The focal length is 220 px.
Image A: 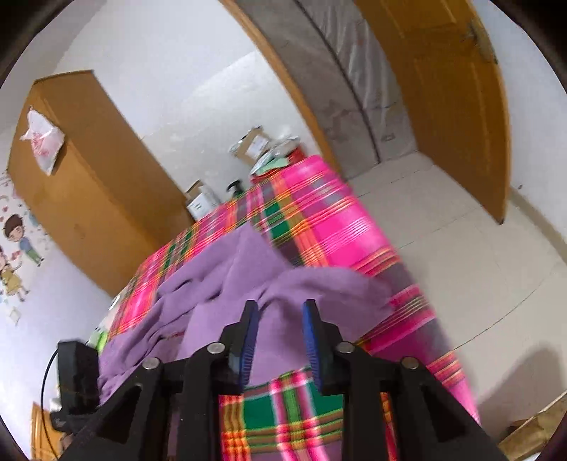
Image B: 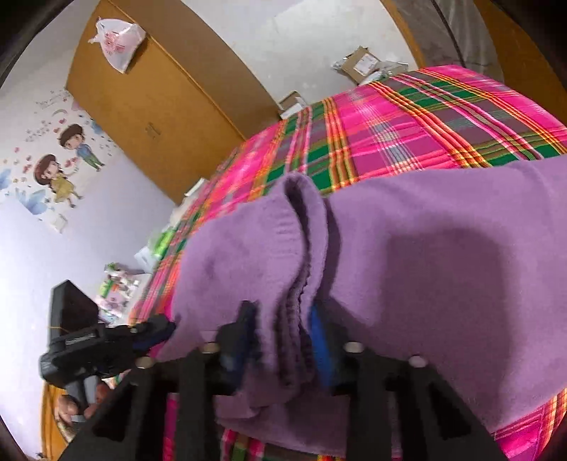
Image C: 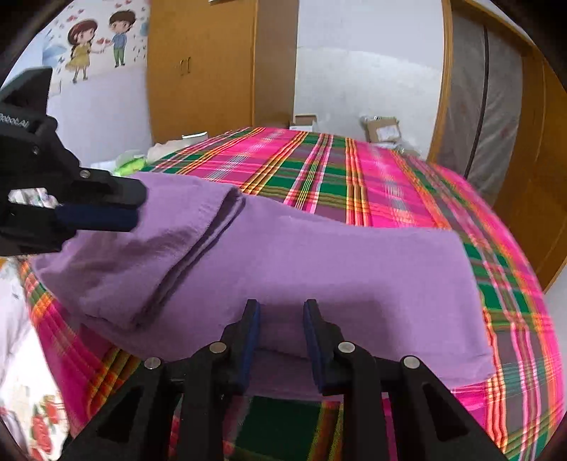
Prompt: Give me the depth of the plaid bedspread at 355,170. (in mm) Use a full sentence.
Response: The camera sees the plaid bedspread at 355,170 at a depth of 352 mm.

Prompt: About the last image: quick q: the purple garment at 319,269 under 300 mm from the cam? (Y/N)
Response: Y.

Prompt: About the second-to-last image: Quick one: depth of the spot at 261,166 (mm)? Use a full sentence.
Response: The range from the camera to the spot at 261,166 is 384 mm.

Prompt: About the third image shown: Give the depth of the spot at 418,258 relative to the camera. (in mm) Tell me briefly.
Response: The spot at 418,258 sits 138 mm from the camera.

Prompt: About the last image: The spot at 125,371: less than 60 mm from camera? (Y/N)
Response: N.

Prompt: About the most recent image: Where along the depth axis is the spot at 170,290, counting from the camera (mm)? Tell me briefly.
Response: The depth of the spot at 170,290 is 134 mm.

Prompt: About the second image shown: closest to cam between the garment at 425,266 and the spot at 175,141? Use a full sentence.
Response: Between the garment at 425,266 and the spot at 175,141, the lens is nearest to the garment at 425,266.

